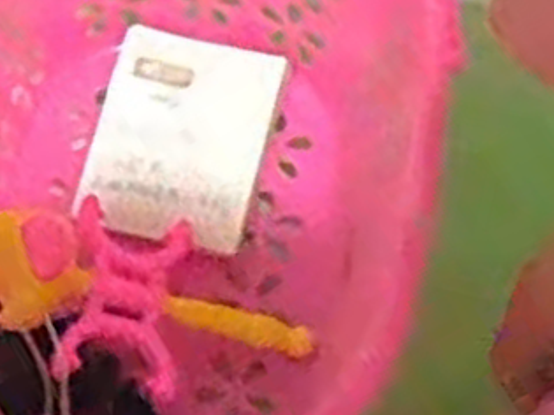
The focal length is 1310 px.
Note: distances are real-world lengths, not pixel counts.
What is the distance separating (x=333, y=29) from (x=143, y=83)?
85mm

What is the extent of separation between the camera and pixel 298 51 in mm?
575

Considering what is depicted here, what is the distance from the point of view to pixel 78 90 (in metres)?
0.572

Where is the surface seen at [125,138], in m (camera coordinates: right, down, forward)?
(-0.064, -0.030, 0.556)

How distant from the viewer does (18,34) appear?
0.536 meters

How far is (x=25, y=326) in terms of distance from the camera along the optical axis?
1.583 feet

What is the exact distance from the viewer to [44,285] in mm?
482

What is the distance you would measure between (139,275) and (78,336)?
0.132ft

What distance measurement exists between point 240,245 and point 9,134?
10.8cm

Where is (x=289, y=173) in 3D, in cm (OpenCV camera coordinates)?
(0.5, -1.5, 57.8)

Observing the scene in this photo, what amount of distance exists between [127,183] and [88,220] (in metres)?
0.042

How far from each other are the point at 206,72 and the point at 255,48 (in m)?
0.025

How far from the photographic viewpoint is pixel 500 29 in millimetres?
663

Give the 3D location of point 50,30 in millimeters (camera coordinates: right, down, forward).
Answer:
(-95, -74, 544)

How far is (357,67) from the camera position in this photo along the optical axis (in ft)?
1.753

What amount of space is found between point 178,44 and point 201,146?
51 millimetres

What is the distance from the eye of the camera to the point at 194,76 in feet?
1.874

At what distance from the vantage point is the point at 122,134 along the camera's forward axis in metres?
0.556
